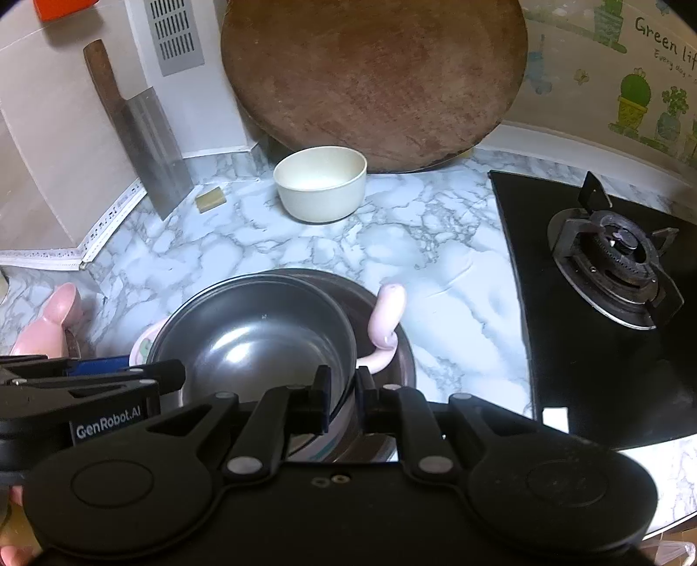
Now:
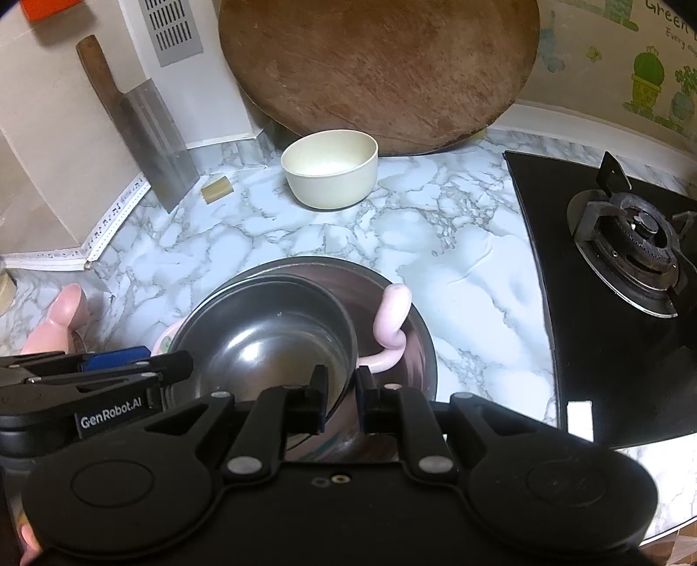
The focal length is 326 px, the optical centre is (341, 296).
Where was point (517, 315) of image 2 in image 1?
[495, 326]
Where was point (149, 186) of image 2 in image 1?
[145, 192]
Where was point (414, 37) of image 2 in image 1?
[406, 59]
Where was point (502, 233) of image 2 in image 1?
[483, 249]
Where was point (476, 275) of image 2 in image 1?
[456, 288]
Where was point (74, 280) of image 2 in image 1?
[68, 279]
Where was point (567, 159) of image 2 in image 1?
[551, 179]
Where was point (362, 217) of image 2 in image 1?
[349, 231]
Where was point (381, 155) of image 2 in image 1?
[370, 172]
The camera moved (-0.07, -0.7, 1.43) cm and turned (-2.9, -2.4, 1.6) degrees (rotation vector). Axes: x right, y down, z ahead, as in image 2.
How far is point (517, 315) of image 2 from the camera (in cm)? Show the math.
Same point in image 1: (495, 326)
Lens distortion: too large to triangulate
Depth ~ 26.1 cm
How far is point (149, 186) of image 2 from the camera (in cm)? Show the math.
Same point in image 1: (145, 192)
Lens distortion: too large to triangulate
Depth ~ 39.3 cm
